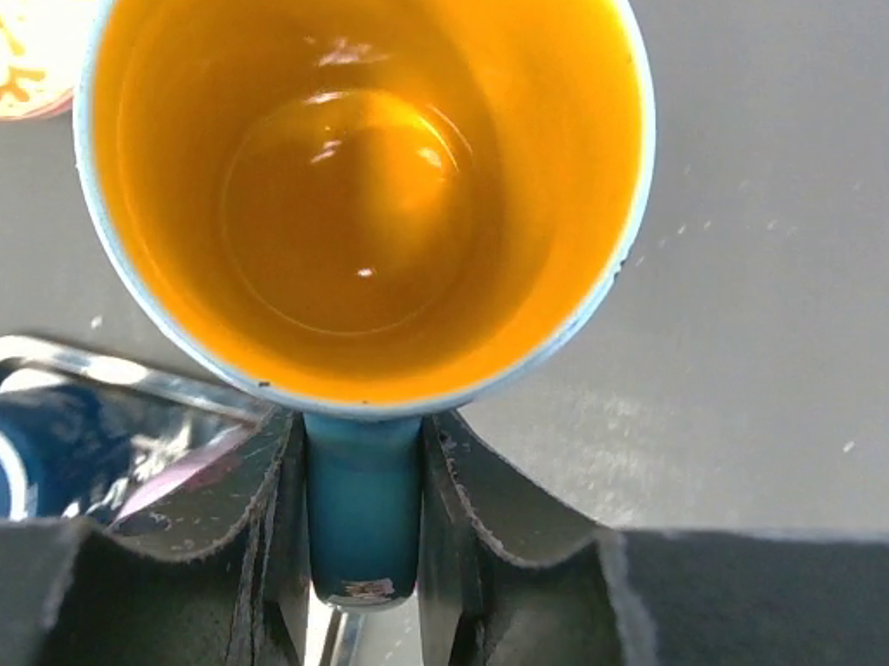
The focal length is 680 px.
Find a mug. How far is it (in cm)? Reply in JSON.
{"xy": [364, 101], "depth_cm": 15.4}
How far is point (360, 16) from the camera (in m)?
0.133
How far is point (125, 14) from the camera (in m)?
0.099
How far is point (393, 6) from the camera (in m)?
0.130
